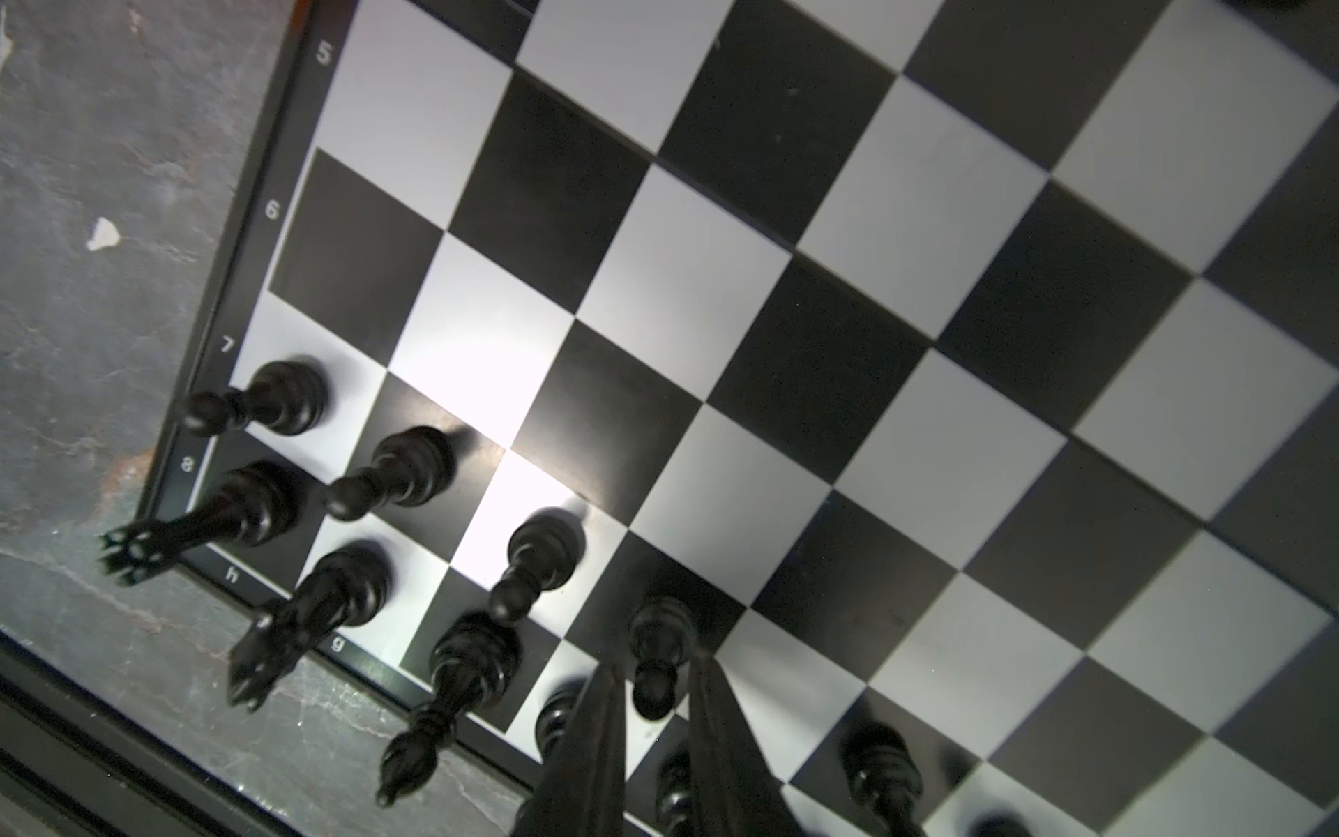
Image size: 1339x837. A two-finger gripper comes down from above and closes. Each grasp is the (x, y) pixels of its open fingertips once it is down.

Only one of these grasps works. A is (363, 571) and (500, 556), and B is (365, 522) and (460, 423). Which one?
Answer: B

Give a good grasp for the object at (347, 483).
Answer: [[365, 362], [448, 569]]

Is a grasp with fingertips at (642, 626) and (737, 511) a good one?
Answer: No

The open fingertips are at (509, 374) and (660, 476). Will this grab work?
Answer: No

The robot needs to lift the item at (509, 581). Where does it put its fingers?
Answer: [[513, 472], [576, 640]]

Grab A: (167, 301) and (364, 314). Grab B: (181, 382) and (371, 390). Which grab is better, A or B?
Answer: B

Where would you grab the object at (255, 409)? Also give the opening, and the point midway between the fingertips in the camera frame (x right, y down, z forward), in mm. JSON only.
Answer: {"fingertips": [[251, 326], [305, 474]], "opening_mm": 31, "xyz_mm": [-81, -2, 102]}

